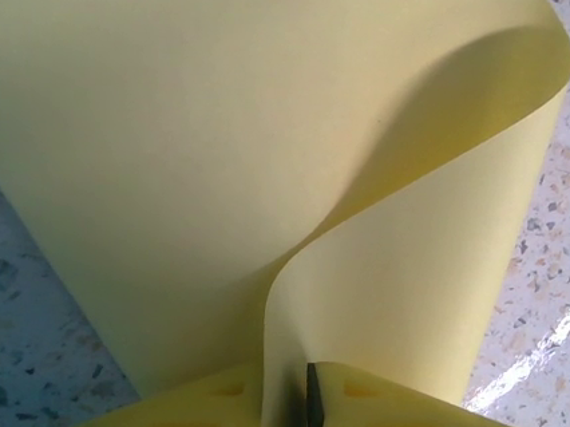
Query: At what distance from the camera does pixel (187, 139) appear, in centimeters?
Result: 8 centimeters
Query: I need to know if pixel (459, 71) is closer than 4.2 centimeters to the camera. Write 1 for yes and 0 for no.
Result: 0
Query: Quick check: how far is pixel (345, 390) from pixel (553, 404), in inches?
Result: 3 inches
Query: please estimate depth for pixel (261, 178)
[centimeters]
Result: 9 centimeters
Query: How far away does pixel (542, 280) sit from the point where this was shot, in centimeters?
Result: 11 centimeters
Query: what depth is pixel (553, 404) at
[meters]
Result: 0.12 meters
